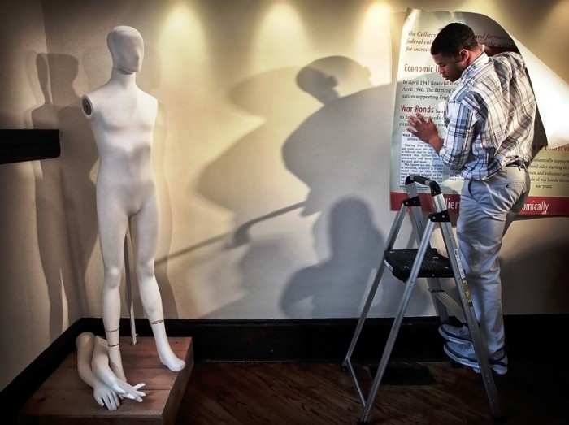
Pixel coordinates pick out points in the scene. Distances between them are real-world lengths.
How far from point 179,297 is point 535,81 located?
7.08ft

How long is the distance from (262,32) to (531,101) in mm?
1337

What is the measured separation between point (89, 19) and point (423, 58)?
1659 mm

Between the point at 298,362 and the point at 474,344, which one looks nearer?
the point at 474,344

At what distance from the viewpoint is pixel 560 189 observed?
2293mm

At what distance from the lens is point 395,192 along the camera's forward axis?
7.39 feet

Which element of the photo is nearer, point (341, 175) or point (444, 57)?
point (444, 57)

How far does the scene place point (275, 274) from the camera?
7.63 ft

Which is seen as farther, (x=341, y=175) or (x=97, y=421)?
(x=341, y=175)

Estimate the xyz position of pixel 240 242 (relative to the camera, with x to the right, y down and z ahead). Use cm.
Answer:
(-24, 16, 228)

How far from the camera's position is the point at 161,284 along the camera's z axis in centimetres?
230

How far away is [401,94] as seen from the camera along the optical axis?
216cm

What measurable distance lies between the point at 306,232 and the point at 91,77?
135 cm

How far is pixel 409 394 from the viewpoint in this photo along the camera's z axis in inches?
83.7

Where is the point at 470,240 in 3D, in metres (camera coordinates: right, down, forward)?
(0.91, 0.14, 2.07)

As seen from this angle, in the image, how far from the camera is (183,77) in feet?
6.89

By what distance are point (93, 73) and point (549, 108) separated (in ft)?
7.45

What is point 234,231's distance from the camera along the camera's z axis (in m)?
2.27

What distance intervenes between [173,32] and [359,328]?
175 cm

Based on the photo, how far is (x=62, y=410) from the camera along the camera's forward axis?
172cm

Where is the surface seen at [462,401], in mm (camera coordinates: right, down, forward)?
(875, 933, 2070)
